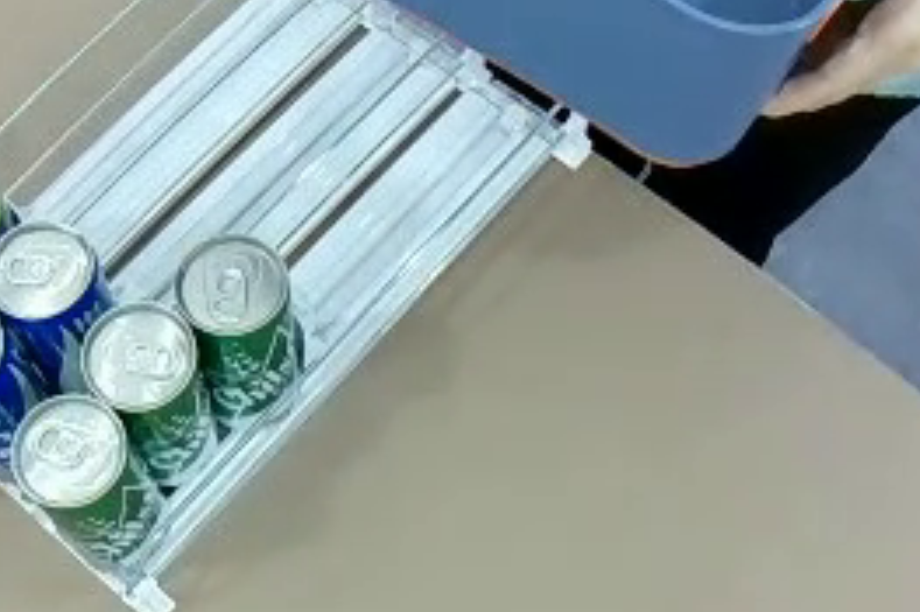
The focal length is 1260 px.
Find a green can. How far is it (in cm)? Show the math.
Pixel: (236, 292)
Opposite edges: (196, 343), (293, 312)
Apparent size = √((293 − 196)² + (343 − 312)²) = 102 px
True size ≈ 4.7 cm
Distance = focal length × true size / apparent size = 1260 × 4.7 / 102 = 58.1 cm
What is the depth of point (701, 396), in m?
0.673
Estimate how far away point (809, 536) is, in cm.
64.5
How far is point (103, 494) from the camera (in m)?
0.539
